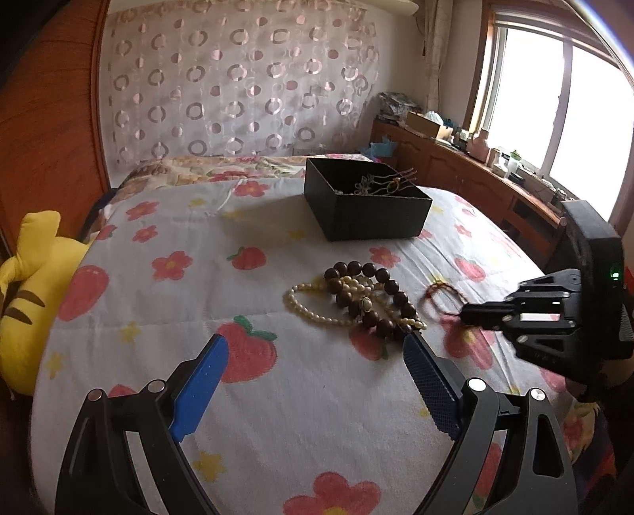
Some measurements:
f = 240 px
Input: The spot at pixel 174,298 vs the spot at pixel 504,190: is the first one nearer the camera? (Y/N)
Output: Y
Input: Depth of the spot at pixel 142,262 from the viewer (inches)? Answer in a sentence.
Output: The spot at pixel 142,262 is at a depth of 8.1 inches.
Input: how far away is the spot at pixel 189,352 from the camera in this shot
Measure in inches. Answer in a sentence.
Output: The photo places the spot at pixel 189,352 at a depth of 5.8 inches.
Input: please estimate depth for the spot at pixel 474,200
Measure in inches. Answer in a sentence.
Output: From the viewpoint of this photo, the spot at pixel 474,200 is 48.8 inches away.
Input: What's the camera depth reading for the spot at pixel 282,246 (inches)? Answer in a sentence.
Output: From the look of it, the spot at pixel 282,246 is 9.9 inches from the camera.
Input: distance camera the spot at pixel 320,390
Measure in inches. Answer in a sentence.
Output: The z-distance from the camera to the spot at pixel 320,390 is 5.7 inches.
